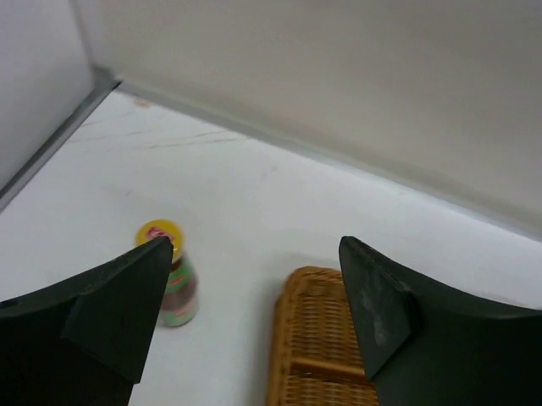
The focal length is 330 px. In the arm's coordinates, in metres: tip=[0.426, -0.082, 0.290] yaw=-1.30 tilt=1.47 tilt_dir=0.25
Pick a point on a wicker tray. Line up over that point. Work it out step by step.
Wicker tray: pixel (315, 361)
Spot straight below the gripper: (209, 353)
Error right in the picture ≈ 0.100 m
Error up in the picture ≈ -0.014 m
Picture right, in the arm's axes = (cos(yaw), sin(yaw)) = (cos(-1.30), sin(-1.30)) = (0.267, -0.964)
Picture up, in the arm's axes = (-sin(yaw), cos(yaw)) = (0.964, 0.267)
Move = error right · picture right + error up · picture up = 0.100 · (0.267, -0.964) + (-0.014) · (0.964, 0.267) = (0.013, -0.100) m
Goal = tip + move = (0.426, -0.082) + (0.013, -0.100) = (0.439, -0.182) m
Distance to move = √(0.013² + (-0.100)²) = 0.101 m
Lined up before moving (within 0.02 m)? 0.101 ≥ 0.02, so no
